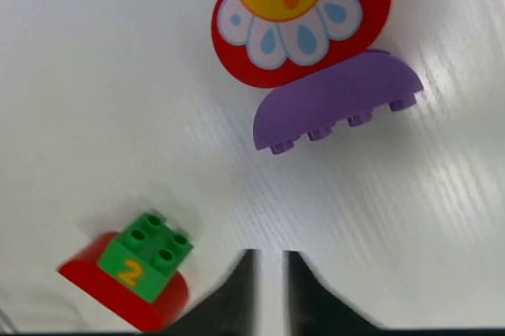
A person stands across from the camera looking straight at it. To that person, is the green lego at (146, 252) on the right or left side of the red half-round lego at (309, 10)?
=> right
If a laser dot intended for the green lego at (146, 252) fell on the purple block at (346, 91), would the dot be off to the left or right of where it should be?
=> right
